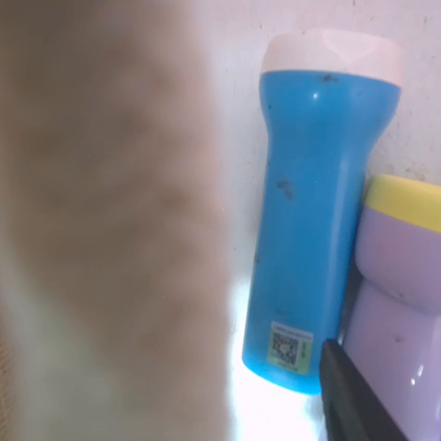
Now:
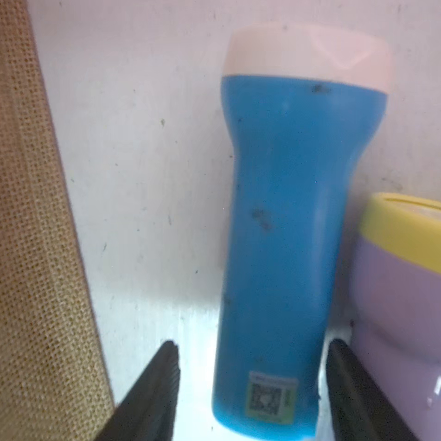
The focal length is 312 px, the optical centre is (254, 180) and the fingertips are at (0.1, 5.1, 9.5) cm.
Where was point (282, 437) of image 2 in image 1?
[299, 387]
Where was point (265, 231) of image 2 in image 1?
[288, 199]
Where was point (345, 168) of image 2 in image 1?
[361, 150]
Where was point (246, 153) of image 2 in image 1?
[275, 134]
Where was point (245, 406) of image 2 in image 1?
[267, 353]
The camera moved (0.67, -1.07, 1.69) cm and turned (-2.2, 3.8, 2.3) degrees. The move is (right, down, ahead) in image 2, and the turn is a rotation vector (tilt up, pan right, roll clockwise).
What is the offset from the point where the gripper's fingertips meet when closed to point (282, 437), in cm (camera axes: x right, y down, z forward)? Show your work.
Match in image 1: (299, 387)
Lens distortion: small
Corrected for the turn = (299, 387) rotated by (2.2, -3.8, -2.3) degrees = (285, 367)
Disparity in y = 367 − 437 = -70 px
Pixels from centre = 367 − 180 = 187 px
Depth = (focal length × move down − pixels from centre × move ahead) / disparity = (312 × (-1.07) − 187 × 1.69) / (-70) = (-333.84 − 316.03) / (-70) = -649.87 / (-70) = 9.3 cm
Right of the camera ≈ 0.8 cm
Down from the camera ≈ 7.2 cm
From the fingertips = (right, down, depth) − fingertips = (0.8, 7.2, 9.3) − (0.1, 5.1, 9.5) = (0.7, 2.1, -0.2) cm
If I closed now, would that point be between the fingertips? maybe
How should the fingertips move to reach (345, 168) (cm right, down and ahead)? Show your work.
Match in image 1: (361, 150)
Lens distortion: small
Corrected for the turn = (361, 150) rotated by (2.2, -3.8, -2.3) degrees = (337, 135)
Disparity in y = 135 − 168 = -33 px
Pixels from centre = 135 − 180 = -45 px
Depth = (focal length × move down − pixels from centre × move ahead) / disparity = (312 × (-1.07) − (-45) × 1.69) / (-33) = (-333.84 − (-76.05)) / (-33) = -257.79 / (-33) = 7.8 cm
Right of the camera = (x − centre x) × depth / focal length = (345 − 254) × 7.8 / 312 = 2.3 cm
Down from the camera = (y − centre y) × depth / focal length = (168 − 180) × 7.8 / 312 = -0.3 cm
From the fingertips = (right, down, depth) − fingertips = (2.3, -0.3, 7.8) − (0.1, 5.1, 9.5) = (2.2, -5.4, -1.7) cm
If I closed now, would that point be between the fingertips? no
